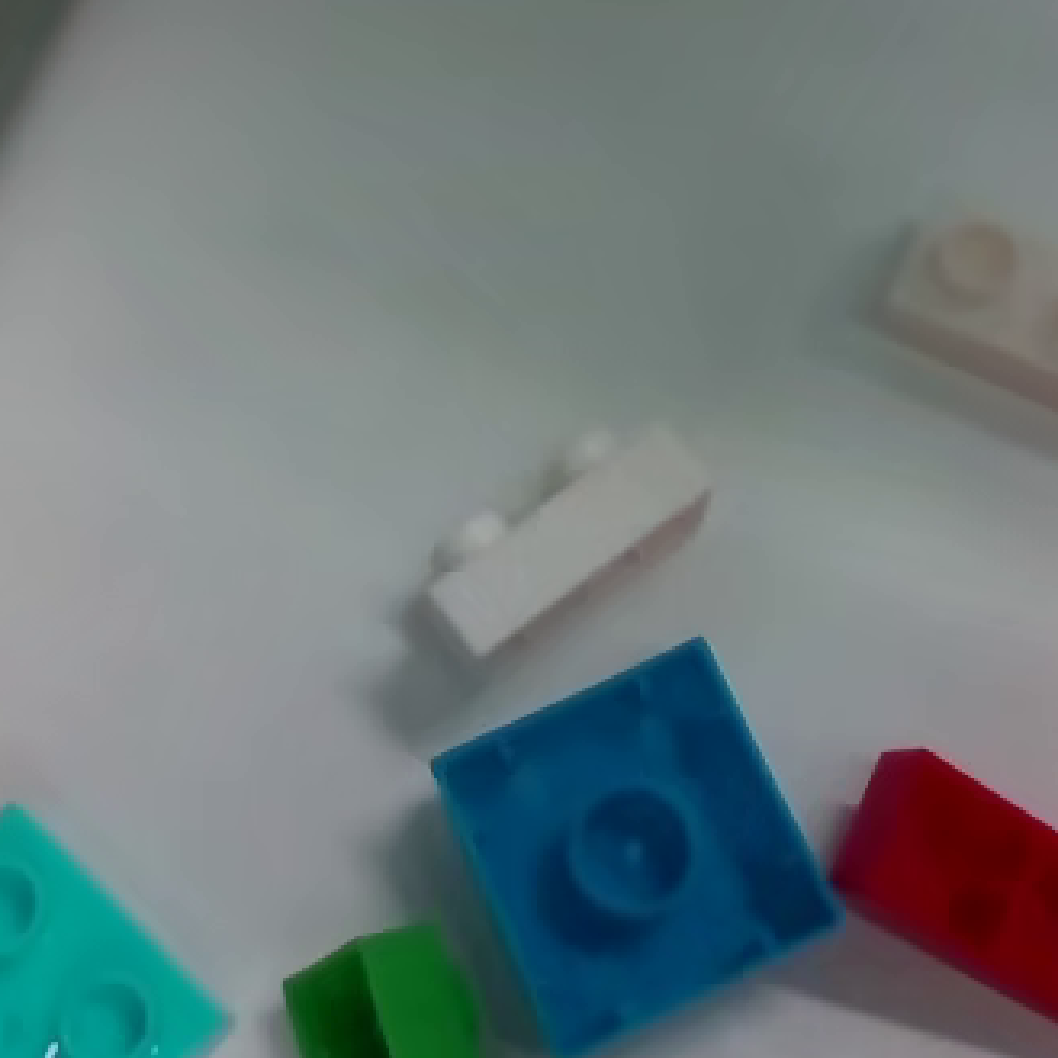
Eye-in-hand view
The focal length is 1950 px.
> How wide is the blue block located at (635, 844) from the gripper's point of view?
Approx. 3.1 cm
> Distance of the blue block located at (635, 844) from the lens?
Approx. 20.1 cm
